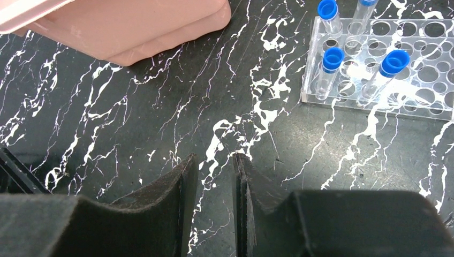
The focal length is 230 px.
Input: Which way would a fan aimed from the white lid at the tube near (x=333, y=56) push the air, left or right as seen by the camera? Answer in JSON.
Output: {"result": "right"}
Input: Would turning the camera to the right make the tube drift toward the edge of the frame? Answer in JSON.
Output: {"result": "no"}
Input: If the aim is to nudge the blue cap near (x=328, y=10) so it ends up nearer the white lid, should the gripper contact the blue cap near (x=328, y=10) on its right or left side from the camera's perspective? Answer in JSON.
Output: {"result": "right"}
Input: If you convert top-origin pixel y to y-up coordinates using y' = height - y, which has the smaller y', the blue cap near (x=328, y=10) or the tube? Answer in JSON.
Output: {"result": "the tube"}
